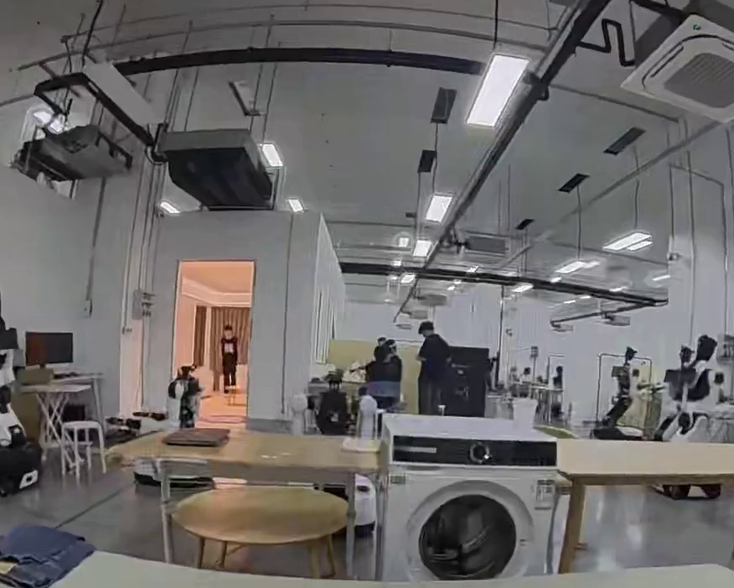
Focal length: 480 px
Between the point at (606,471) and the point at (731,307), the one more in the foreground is the point at (606,471).
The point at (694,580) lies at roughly 0.85 m from the camera.
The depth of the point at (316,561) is 1.57 m.
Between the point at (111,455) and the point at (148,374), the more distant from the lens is the point at (148,374).
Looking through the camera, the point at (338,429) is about 2.79 m away.
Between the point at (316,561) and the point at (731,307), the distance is 6.77 m.
